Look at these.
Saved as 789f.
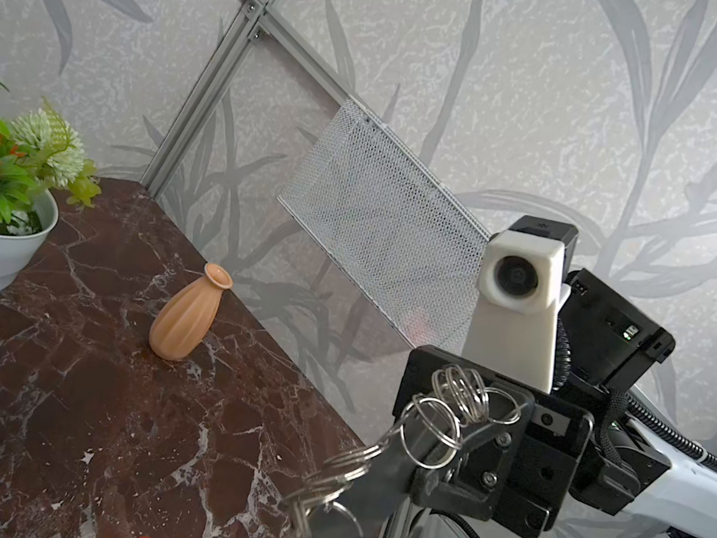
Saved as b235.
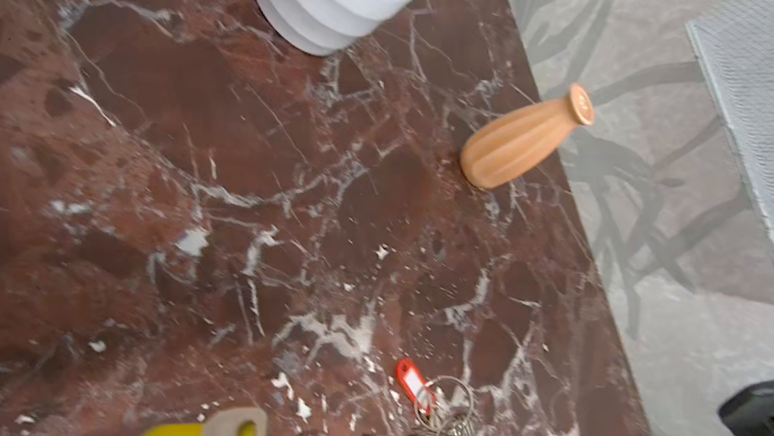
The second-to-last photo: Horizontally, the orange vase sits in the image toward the left.
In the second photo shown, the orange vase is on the right.
